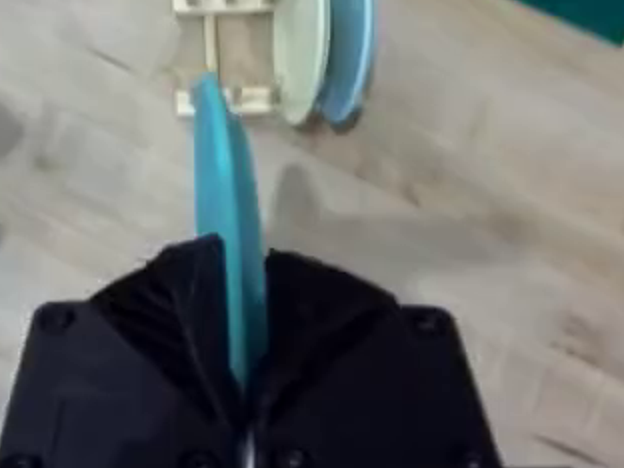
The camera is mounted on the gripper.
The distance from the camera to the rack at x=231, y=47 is 19.4 in.
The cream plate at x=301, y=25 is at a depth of 16.8 in.
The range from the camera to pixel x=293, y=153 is 19.6 in.
